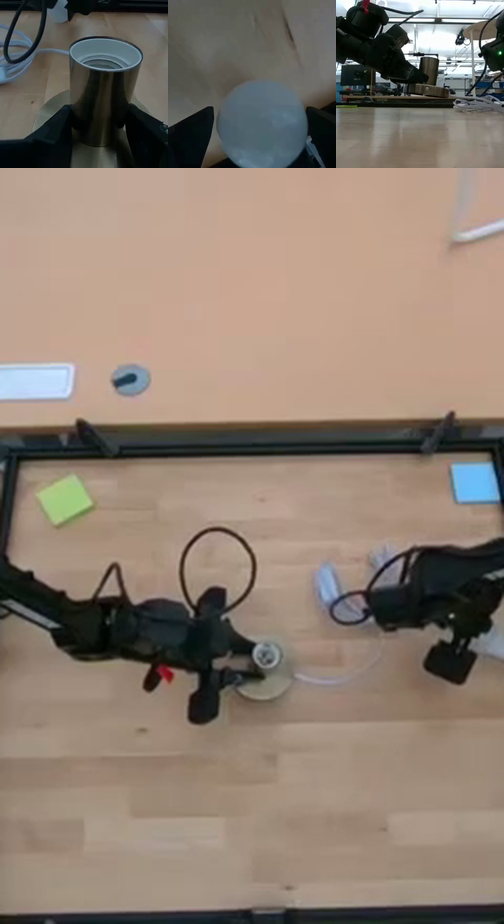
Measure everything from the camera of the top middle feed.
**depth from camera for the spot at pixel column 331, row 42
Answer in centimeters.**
11.4 cm.

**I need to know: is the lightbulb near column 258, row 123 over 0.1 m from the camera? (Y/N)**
N.

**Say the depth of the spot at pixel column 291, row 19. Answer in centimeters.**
9.2 cm.

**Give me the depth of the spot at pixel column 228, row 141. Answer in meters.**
0.087 m.

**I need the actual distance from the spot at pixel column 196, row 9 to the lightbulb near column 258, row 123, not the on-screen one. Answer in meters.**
0.068 m.

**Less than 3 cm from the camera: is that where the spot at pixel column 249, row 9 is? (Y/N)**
N.

